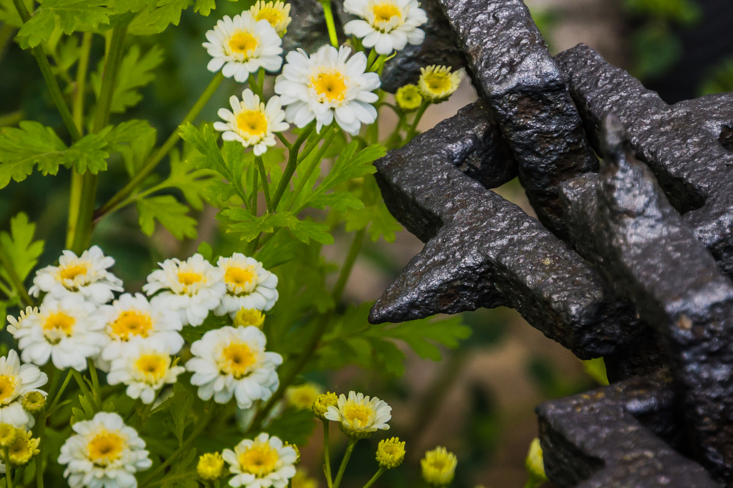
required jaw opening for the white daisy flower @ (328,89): 2 centimetres
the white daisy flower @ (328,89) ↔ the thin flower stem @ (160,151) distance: 6 centimetres
